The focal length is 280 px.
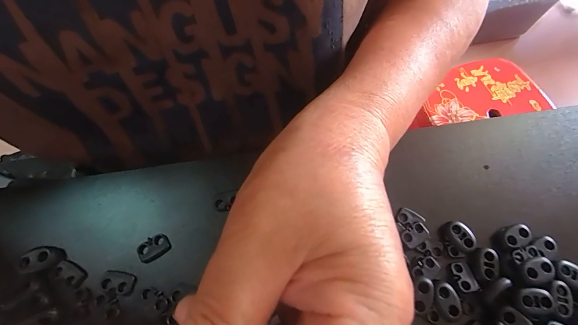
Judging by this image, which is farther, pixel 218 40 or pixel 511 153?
pixel 511 153

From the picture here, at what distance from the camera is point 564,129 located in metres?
0.21

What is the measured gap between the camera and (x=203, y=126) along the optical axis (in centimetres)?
20.6

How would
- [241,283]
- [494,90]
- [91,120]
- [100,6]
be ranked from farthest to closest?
1. [494,90]
2. [91,120]
3. [100,6]
4. [241,283]

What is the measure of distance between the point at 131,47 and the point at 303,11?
0.10 metres

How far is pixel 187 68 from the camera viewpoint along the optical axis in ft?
0.59

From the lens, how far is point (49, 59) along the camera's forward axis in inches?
6.04

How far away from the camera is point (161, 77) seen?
182 mm

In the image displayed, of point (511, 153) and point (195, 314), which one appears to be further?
point (511, 153)

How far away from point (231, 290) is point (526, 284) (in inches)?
6.94

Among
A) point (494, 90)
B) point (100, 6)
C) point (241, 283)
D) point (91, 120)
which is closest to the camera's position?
point (241, 283)

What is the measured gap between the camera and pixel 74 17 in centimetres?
14.8

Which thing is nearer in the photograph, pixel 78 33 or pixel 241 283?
pixel 241 283

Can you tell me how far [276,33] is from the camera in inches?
6.15

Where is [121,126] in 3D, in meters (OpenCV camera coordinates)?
(-0.113, -0.025, 0.200)

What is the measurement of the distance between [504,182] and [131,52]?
0.26 metres

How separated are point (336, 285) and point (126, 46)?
0.547 ft

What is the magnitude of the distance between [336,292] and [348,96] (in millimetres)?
83

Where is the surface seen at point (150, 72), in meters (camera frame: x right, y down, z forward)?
(-0.084, -0.055, 0.178)

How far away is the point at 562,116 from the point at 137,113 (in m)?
0.32

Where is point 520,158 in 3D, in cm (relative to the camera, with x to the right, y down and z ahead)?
(17.4, -0.3, 20.4)

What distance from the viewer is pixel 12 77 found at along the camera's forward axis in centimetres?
15.5

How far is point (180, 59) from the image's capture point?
0.18m
